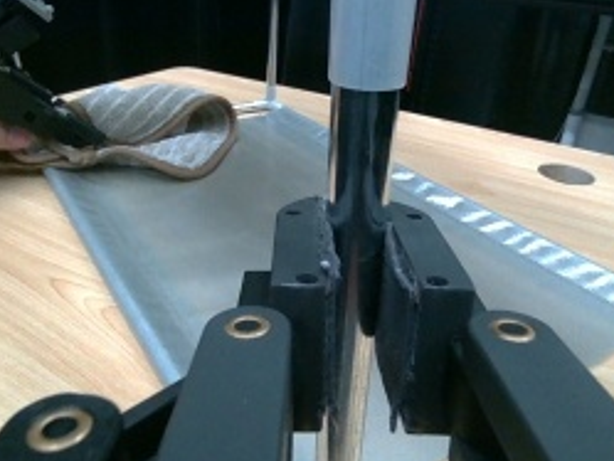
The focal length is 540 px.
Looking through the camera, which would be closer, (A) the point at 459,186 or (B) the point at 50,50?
(A) the point at 459,186

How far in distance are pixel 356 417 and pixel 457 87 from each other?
1.830 meters

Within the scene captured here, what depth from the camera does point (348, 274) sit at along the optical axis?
0.309 ft

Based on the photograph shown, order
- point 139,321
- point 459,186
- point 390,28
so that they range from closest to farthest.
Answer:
point 390,28 → point 139,321 → point 459,186

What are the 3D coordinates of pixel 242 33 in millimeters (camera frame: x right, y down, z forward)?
(-192, -593, 1603)

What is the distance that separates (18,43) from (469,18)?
1586 mm

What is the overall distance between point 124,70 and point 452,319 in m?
1.574

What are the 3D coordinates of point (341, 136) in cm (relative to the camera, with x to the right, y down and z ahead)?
(0.6, -1.5, 8.8)

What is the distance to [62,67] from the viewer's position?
1.351 meters

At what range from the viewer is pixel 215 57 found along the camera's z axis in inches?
64.91

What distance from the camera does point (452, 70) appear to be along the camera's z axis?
1800 mm

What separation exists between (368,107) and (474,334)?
0.124ft

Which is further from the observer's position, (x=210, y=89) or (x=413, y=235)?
(x=210, y=89)

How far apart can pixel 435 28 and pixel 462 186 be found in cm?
160.3

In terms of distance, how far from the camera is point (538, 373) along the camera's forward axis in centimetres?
6.5

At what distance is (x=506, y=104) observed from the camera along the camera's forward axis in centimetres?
171.2

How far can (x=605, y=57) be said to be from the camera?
1591mm

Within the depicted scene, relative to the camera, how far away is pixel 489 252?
1.192 feet

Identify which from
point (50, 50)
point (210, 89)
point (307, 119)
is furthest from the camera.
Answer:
point (50, 50)

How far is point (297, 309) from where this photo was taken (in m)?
0.079

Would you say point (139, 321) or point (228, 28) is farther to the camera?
point (228, 28)

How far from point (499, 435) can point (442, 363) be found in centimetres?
1.8

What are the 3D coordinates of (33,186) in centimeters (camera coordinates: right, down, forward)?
(-21.6, -3.5, 42.0)
